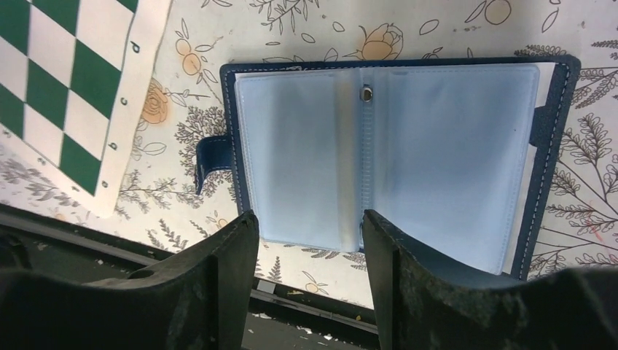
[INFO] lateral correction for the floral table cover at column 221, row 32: left
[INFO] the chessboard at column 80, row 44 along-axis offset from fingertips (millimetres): 108
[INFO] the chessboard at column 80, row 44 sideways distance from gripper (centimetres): 14 left
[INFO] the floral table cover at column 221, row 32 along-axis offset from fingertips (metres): 0.08
